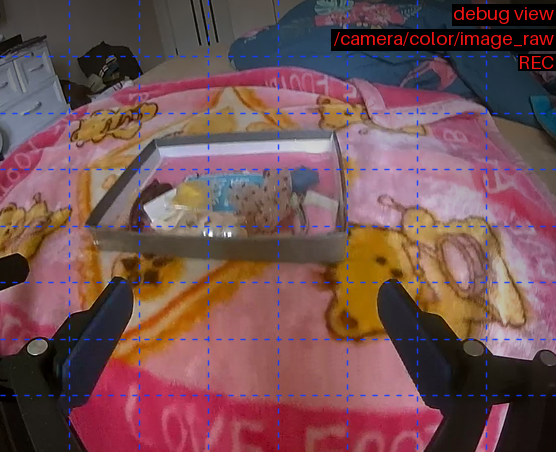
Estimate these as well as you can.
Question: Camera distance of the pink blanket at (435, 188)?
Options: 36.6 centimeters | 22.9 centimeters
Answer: 36.6 centimeters

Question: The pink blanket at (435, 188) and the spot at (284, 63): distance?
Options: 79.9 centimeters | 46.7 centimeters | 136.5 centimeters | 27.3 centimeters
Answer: 46.7 centimeters

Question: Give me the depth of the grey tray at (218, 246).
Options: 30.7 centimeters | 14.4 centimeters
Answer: 30.7 centimeters

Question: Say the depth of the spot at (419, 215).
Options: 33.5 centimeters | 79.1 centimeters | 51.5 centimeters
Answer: 33.5 centimeters

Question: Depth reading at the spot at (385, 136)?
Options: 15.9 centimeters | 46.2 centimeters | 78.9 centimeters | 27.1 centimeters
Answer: 46.2 centimeters

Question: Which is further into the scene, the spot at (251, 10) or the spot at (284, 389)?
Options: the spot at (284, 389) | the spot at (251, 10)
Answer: the spot at (251, 10)

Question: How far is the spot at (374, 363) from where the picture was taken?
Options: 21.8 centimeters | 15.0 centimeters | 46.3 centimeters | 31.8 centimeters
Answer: 21.8 centimeters

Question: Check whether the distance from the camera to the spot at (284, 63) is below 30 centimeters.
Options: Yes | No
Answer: No

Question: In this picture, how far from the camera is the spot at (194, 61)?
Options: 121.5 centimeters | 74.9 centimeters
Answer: 121.5 centimeters

